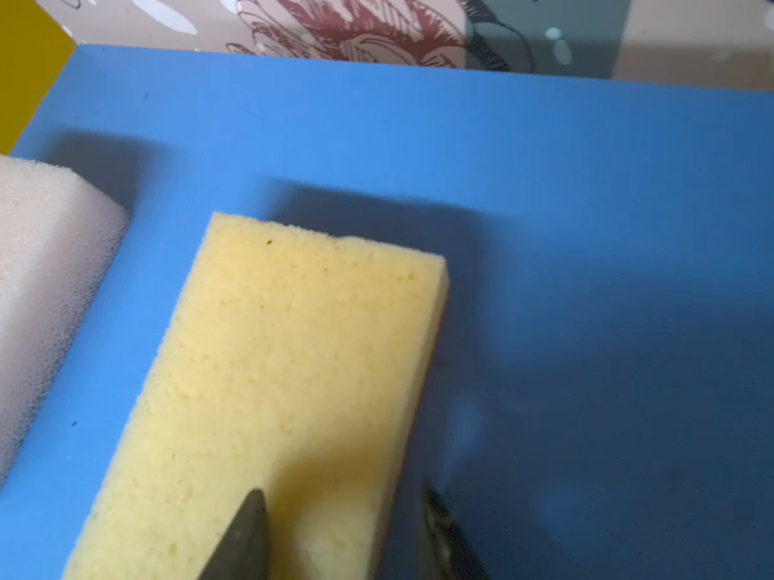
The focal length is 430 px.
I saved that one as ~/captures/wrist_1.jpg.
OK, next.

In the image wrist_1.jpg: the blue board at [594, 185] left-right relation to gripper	right
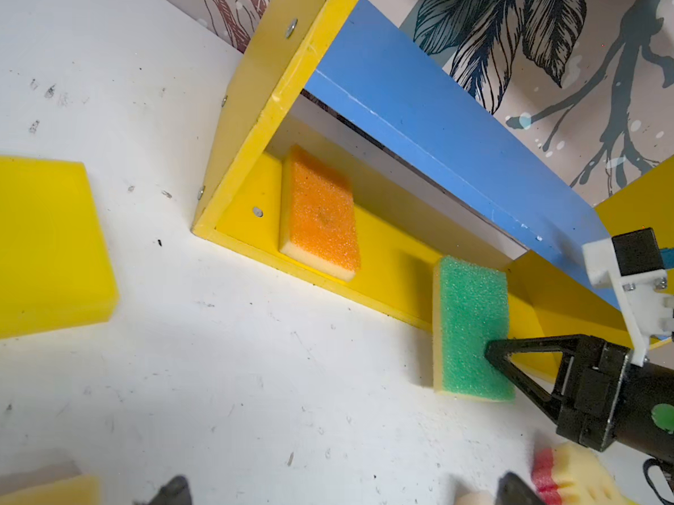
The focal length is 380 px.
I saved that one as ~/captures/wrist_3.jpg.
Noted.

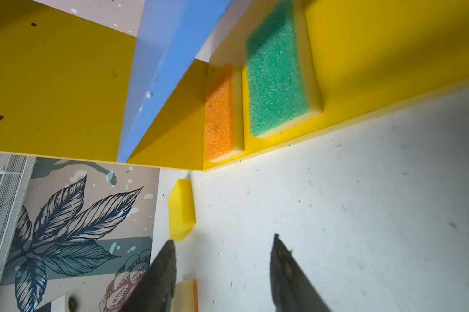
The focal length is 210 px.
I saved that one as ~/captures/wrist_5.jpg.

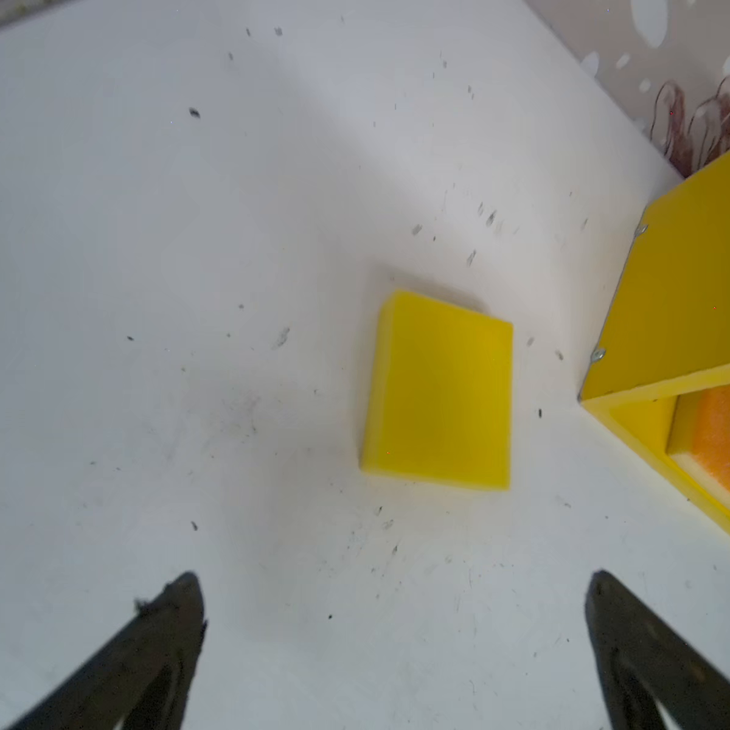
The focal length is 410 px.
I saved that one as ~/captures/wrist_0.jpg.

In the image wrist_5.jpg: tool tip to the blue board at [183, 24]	0.091 meters
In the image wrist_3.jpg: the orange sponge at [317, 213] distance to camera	0.327 meters
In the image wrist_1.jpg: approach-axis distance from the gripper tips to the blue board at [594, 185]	0.055 meters
